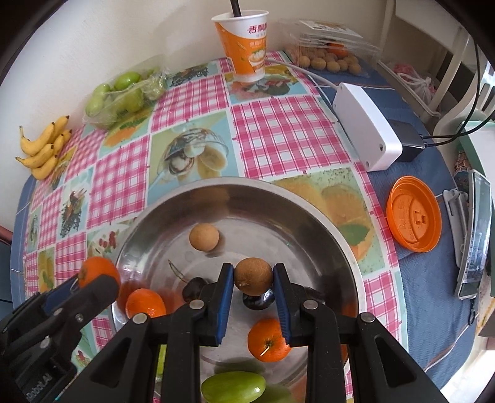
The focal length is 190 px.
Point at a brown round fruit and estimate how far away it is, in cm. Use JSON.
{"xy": [253, 274], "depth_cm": 11.0}
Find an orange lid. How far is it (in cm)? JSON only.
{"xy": [413, 210], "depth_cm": 15.9}
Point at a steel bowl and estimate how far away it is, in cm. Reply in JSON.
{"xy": [260, 219], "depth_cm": 17.2}
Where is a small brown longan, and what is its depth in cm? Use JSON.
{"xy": [318, 63], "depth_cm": 23.9}
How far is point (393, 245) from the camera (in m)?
0.154
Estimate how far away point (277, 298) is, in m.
0.097
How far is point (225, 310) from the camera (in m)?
0.082
